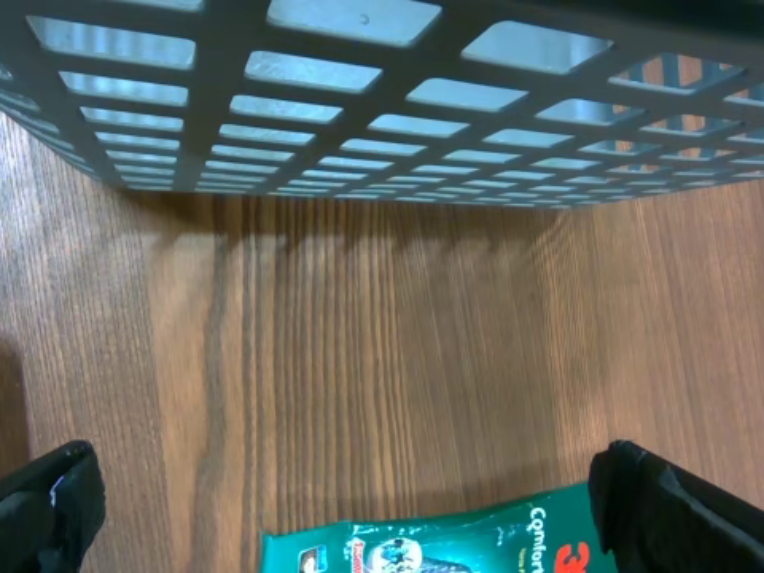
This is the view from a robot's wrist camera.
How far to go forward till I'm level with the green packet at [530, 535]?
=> Close to 16.6 cm.
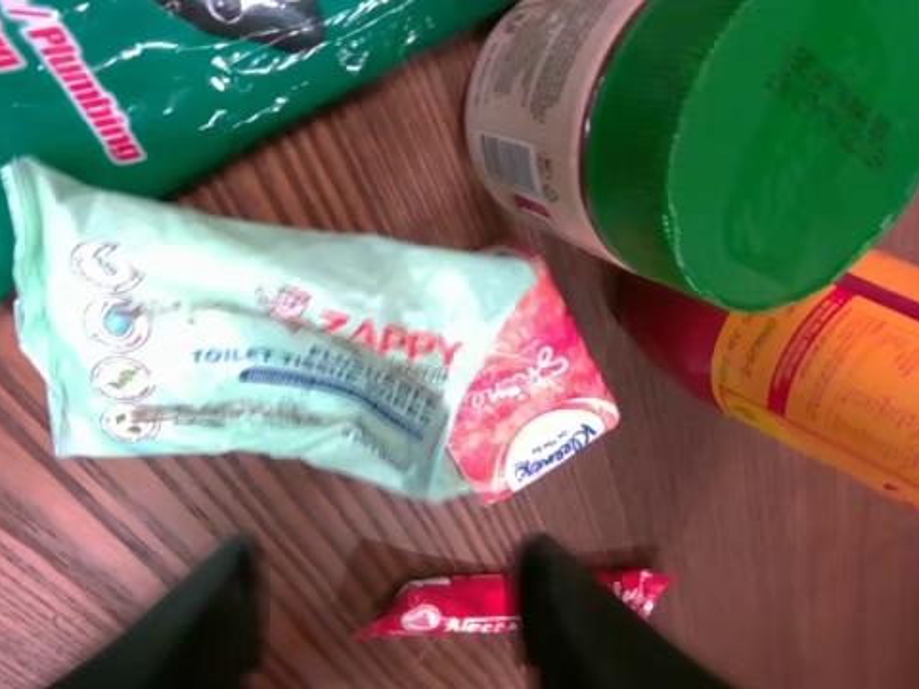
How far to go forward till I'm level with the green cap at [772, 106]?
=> Close to 4.2 cm.
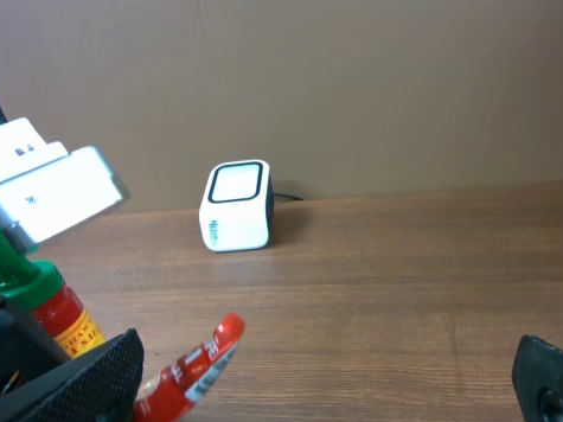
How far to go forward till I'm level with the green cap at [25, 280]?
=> Close to 9.9 cm.
